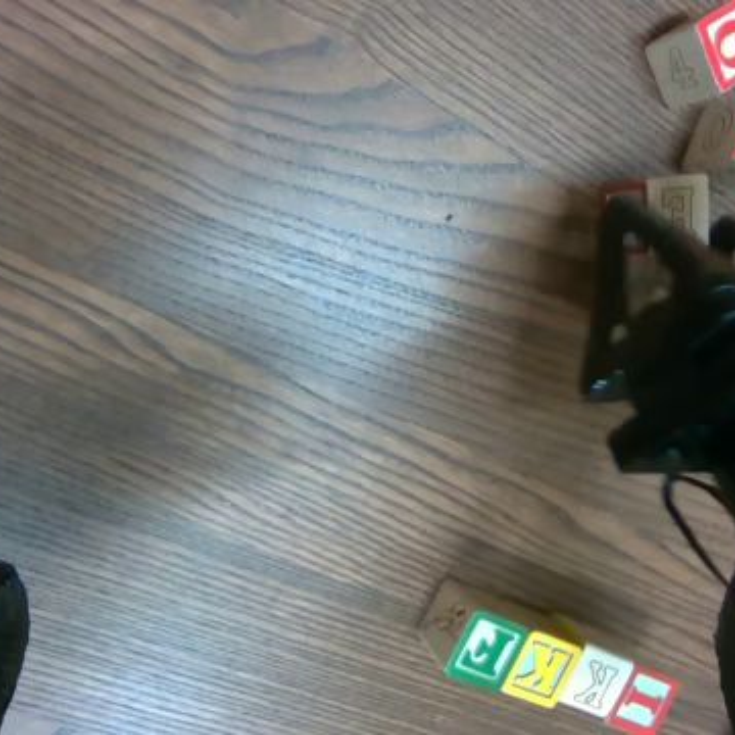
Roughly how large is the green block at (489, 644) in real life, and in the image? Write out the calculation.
True size ≈ 2.9 cm
Opposite edges: (471, 682), (503, 618)
Size in the image = √((503 − 471)² + (682 − 618)²) = 72 px
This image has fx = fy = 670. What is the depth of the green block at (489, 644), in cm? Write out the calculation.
Depth = focal length × true size ÷ size in the image = 670 × 2.9 ÷ 72 = 27.0 cm
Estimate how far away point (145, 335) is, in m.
0.244
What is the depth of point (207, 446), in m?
0.256
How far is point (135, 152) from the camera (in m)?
0.234
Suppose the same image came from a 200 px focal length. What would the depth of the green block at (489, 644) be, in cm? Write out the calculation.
Depth = focal length × true size ÷ size in the image = 200 × 2.9 ÷ 72 = 8.1 cm
